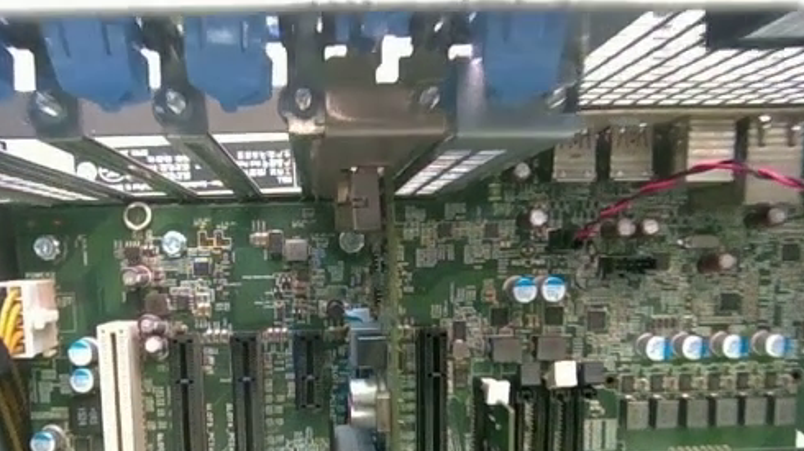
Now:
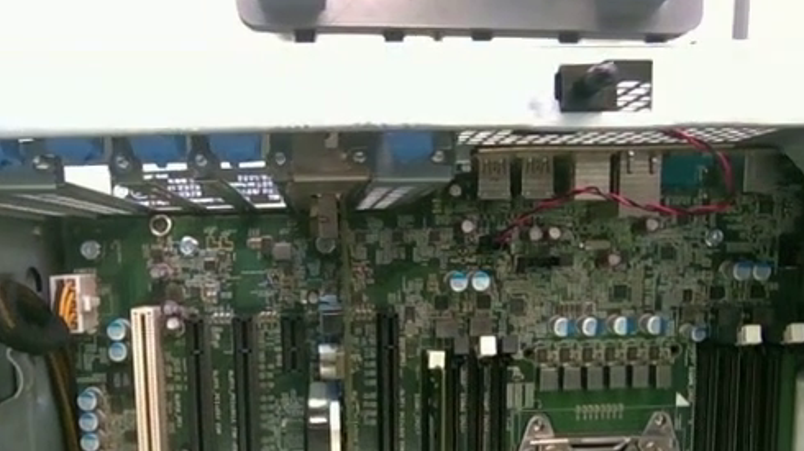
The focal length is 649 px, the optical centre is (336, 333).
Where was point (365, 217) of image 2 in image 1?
[403, 205]
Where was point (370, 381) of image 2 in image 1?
[407, 417]
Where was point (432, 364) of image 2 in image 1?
[492, 398]
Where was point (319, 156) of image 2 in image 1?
[366, 97]
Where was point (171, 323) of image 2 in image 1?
[151, 344]
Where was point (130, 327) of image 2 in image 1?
[97, 348]
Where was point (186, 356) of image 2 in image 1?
[171, 385]
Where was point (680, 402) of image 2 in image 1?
[801, 443]
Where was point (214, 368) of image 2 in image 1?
[207, 400]
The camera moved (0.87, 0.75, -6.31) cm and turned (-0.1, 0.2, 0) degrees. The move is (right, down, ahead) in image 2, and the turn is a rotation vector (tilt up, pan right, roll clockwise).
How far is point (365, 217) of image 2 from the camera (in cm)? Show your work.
Same point in image 1: (403, 205)
Lens distortion: small
With the camera's turn undone = (403, 205) rotated by (0.1, -0.2, 0) degrees = (401, 204)
Shift in x = 401 − 365 = 36 px
Pixels from centre = 401 − 336 = 65 px
Depth = (focal length × move right − pixels from centre × move ahead) / shift = (649 × 0.87 − 65 × (-6.31)) / 36 = (564.63 − (-410.15)) / 36 = 974.78 / 36 = 27.1 cm
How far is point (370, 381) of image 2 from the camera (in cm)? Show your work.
Same point in image 1: (407, 417)
Lens distortion: small
With the camera's turn undone = (407, 417) rotated by (0.1, -0.2, 0) degrees = (405, 416)
Shift in x = 405 − 370 = 35 px
Pixels from centre = 405 − 336 = 69 px
Depth = (focal length × move right − pixels from centre × move ahead) / shift = (649 × 0.87 − 69 × (-6.31)) / 35 = (564.63 − (-435.39)) / 35 = 1000.02 / 35 = 28.6 cm
